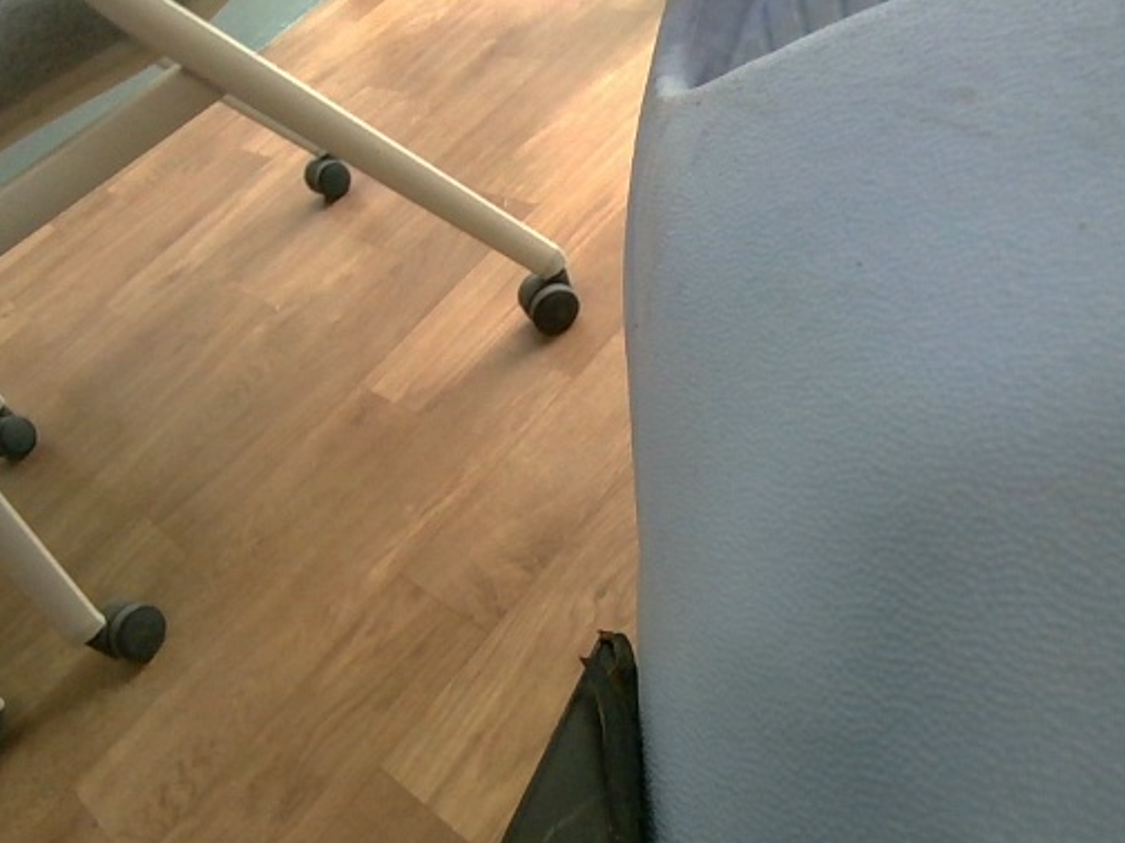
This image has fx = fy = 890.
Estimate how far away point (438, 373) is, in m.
0.871
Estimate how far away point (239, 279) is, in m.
1.129
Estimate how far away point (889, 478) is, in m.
0.065
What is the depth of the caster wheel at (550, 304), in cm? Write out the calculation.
Actual span ~ 5.5 cm
Edges: (537, 277), (564, 331)
Span in the image = sqrt((564 - 537)**2 + (331 - 277)**2) = 60 px
Depth = focal length * actual span / span in the image = 890 * 5.5 / 60 = 81.6 cm
